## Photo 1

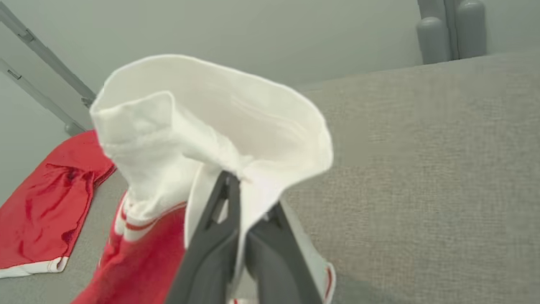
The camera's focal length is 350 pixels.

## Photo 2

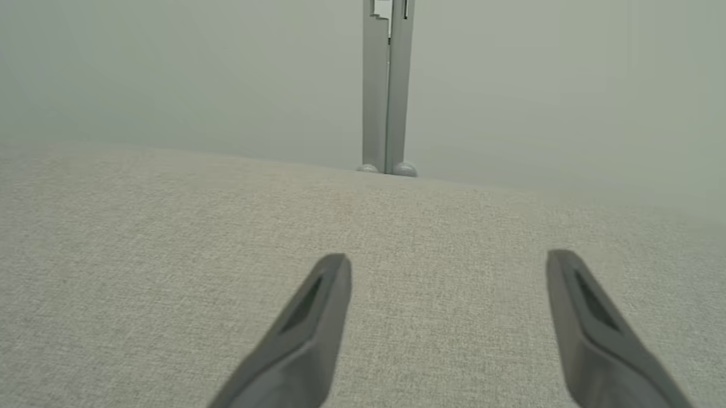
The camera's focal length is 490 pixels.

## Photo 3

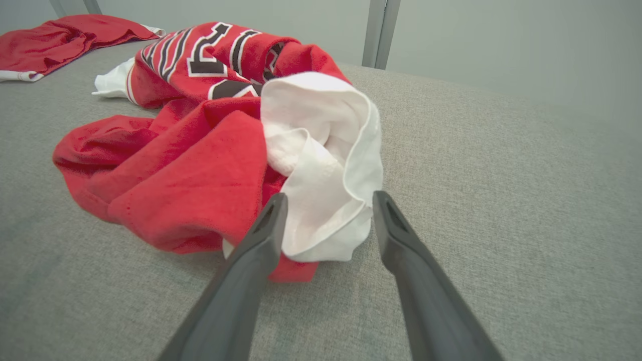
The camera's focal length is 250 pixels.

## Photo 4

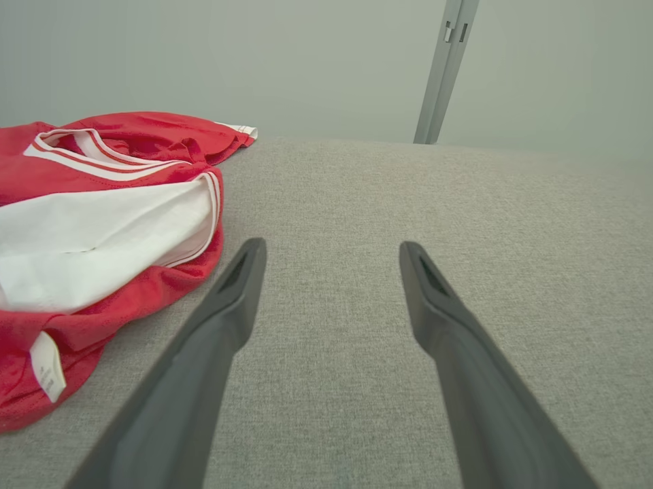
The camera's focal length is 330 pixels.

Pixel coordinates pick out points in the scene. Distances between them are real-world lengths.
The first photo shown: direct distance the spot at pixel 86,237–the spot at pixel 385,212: 31.2cm
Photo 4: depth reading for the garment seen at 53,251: 17.1cm
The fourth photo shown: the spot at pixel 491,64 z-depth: 68.3cm
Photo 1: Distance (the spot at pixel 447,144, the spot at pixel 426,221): 6.7cm
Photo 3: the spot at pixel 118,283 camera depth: 14.0cm
